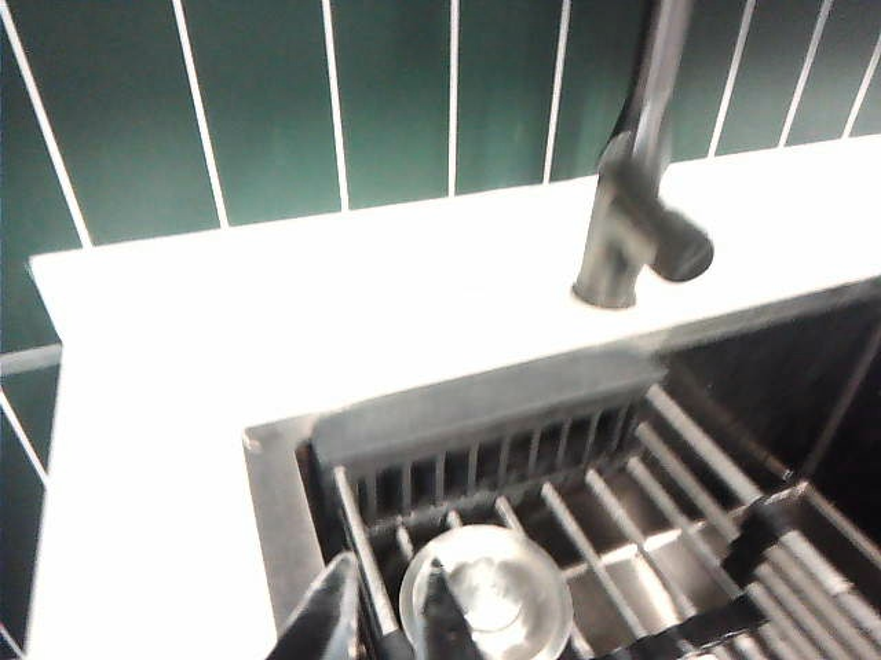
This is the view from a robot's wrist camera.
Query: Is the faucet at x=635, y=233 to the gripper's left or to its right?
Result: right
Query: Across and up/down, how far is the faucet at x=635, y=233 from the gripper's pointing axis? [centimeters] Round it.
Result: right 11 and down 5
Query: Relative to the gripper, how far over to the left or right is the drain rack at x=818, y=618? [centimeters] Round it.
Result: right 18
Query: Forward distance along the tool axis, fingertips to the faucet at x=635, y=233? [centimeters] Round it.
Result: 29
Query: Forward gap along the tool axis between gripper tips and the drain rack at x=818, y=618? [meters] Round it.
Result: 0.12
